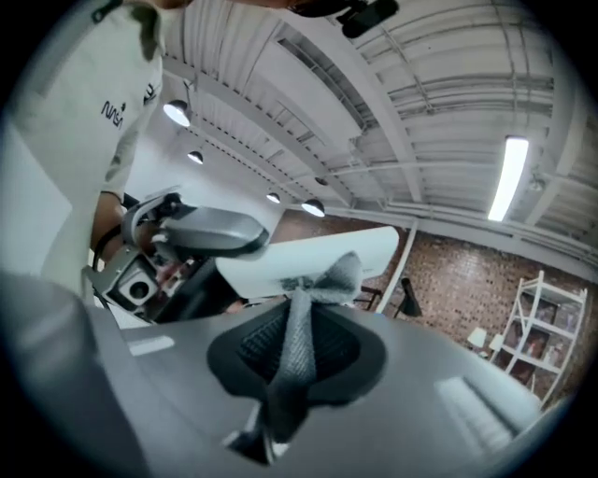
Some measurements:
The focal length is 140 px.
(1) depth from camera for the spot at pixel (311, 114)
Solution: around 140.6 cm
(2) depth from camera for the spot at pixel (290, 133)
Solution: around 233.2 cm
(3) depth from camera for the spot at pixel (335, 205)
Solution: around 427.7 cm
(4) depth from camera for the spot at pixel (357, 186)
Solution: around 306.0 cm
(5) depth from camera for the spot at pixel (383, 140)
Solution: around 157.4 cm
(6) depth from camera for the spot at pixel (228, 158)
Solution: around 458.9 cm
